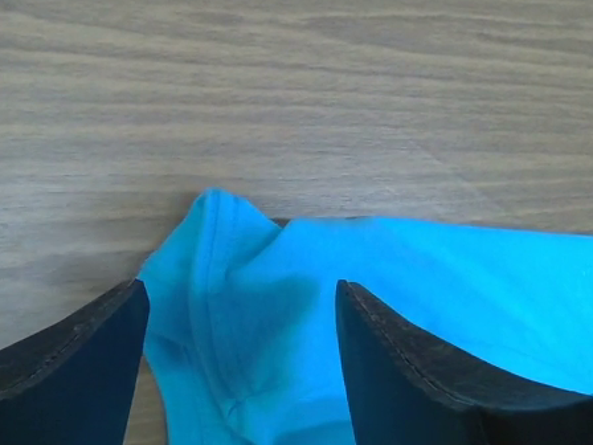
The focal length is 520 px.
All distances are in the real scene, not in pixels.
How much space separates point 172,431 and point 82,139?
0.344 ft

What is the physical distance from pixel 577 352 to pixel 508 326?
32mm

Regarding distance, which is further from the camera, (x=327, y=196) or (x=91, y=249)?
(x=327, y=196)

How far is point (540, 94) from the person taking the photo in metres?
0.23

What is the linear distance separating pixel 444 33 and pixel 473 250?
8.8 cm

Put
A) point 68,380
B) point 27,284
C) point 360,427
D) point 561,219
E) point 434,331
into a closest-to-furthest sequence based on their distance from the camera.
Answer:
point 68,380 → point 360,427 → point 27,284 → point 434,331 → point 561,219

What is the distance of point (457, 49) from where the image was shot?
0.709 ft

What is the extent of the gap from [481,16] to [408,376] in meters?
0.18

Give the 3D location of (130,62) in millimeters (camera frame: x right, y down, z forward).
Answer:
(-58, -56, 179)

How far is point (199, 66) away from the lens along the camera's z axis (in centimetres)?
18.6

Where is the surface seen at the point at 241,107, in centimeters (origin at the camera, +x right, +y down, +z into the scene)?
(-2.0, -4.2, 19.0)

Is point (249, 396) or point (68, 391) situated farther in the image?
point (249, 396)

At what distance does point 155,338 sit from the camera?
171 mm

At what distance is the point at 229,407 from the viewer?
0.562ft

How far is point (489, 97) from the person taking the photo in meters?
0.22

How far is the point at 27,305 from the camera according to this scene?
16.7 centimetres

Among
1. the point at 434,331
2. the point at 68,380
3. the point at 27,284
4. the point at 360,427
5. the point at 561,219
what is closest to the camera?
the point at 68,380

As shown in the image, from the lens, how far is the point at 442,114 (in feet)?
0.70

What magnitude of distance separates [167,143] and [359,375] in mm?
107

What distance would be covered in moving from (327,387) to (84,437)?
9.7 centimetres

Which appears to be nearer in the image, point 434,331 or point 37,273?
point 37,273

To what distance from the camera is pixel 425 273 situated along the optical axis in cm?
19.6

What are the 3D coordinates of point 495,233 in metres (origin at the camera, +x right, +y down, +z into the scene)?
(0.078, 0.005, 0.209)
